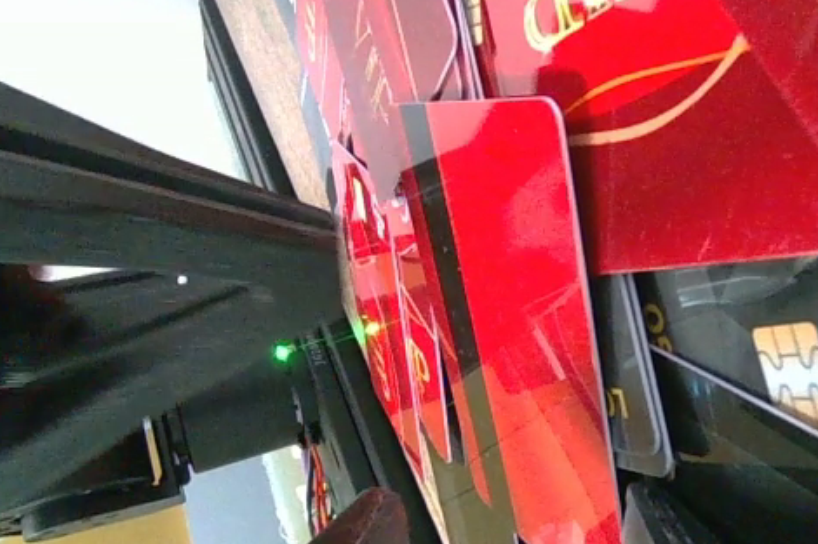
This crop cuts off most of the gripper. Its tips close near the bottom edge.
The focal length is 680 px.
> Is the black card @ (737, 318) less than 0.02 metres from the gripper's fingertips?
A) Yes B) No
B)
